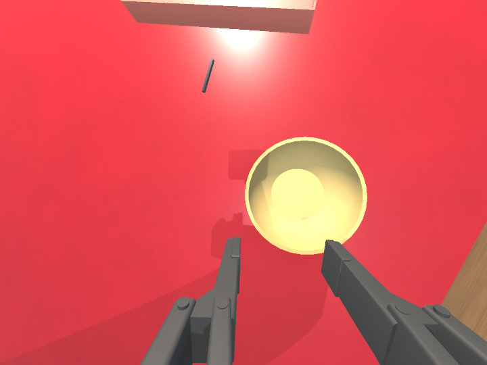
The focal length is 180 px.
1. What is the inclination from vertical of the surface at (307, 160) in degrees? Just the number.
44
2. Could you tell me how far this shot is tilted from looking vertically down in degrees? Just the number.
9
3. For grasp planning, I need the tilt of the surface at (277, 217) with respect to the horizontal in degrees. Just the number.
37
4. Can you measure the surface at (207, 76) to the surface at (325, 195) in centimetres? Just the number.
18.2
